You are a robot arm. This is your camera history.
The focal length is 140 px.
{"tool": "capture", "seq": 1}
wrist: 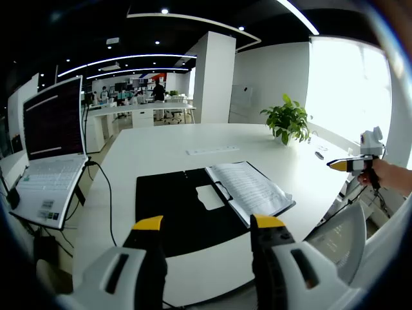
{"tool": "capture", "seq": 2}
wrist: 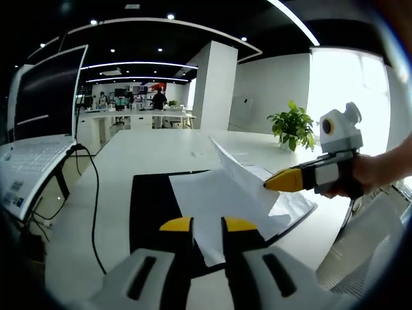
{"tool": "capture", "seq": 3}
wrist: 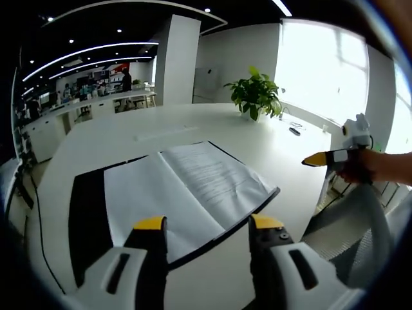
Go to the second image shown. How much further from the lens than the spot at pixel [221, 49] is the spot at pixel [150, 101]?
193 cm

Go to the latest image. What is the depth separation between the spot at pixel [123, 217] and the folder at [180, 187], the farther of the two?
8 cm

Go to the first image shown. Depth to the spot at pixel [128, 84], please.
443 cm

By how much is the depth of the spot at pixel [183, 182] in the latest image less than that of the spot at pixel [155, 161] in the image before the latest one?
19 cm

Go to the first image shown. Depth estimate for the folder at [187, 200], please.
39 cm

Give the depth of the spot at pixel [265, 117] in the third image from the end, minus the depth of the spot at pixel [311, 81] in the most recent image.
144 cm

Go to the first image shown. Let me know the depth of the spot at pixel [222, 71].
265 cm

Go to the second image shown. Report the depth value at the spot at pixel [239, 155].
67 cm

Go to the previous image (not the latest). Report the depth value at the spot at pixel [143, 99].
435 cm

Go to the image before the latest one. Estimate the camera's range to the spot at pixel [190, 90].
564 cm

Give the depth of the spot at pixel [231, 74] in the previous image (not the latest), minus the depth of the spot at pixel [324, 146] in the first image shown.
165 cm

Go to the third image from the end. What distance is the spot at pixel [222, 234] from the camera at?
29 cm

